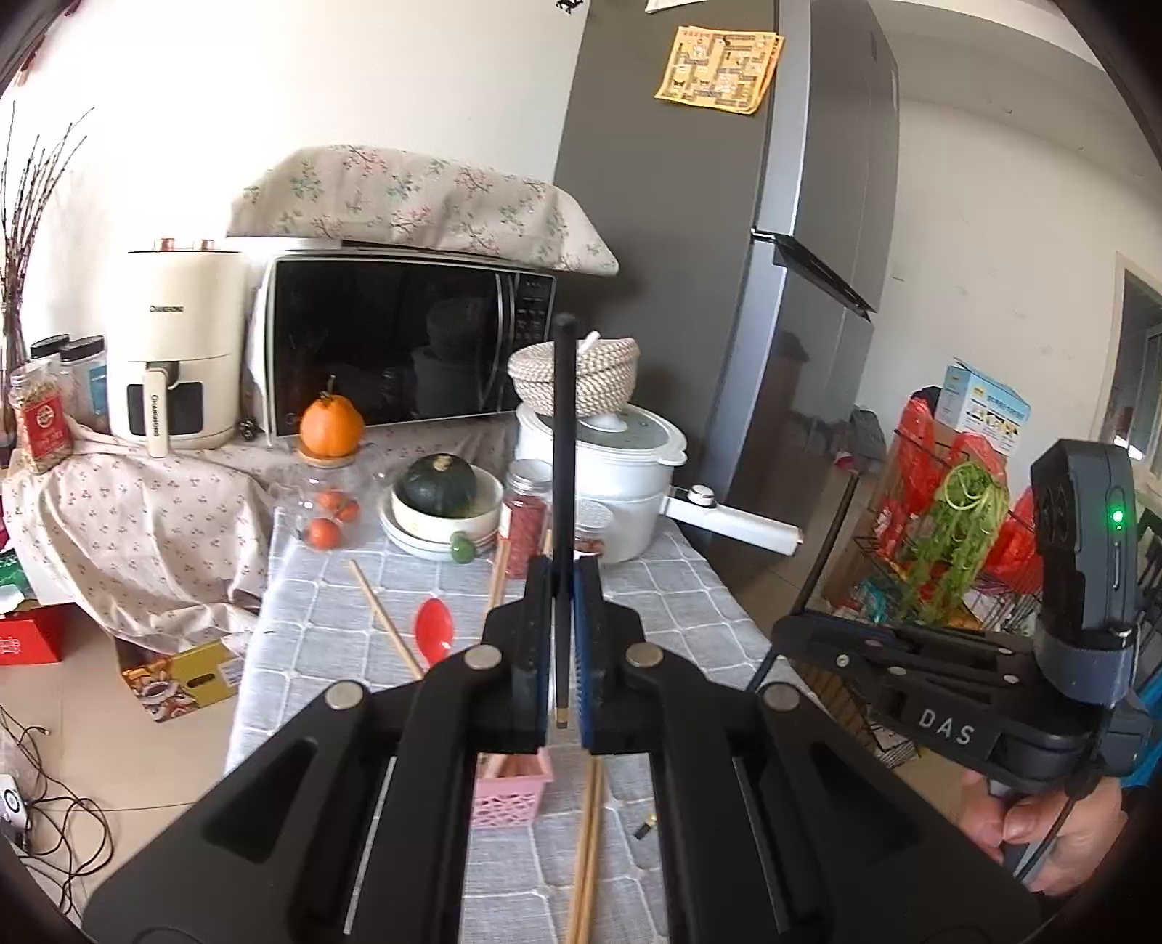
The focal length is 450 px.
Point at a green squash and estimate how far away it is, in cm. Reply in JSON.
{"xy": [437, 483], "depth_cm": 54.4}
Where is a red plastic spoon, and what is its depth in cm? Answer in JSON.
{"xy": [433, 621], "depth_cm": 26.2}
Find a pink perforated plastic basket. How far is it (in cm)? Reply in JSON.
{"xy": [502, 801], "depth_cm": 23.2}
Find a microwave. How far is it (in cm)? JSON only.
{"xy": [413, 332], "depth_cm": 59.3}
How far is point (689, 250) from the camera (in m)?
0.691
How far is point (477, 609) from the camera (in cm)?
48.6
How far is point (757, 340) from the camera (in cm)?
63.2
